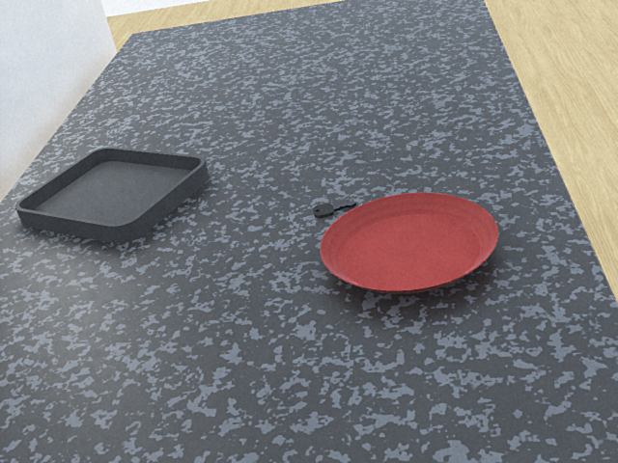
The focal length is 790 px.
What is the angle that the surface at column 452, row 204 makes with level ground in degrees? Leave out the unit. 44
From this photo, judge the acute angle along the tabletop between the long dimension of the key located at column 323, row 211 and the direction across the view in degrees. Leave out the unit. 9
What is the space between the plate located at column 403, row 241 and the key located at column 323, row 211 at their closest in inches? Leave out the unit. 1.3
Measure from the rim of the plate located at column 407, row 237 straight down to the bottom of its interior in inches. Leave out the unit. 0.6
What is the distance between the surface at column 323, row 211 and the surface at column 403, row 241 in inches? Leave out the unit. 4.0
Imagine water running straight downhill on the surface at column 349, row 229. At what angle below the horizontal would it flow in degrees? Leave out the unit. 41
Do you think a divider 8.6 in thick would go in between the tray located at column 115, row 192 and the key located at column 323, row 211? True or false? false
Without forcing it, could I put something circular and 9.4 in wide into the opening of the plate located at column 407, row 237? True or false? false
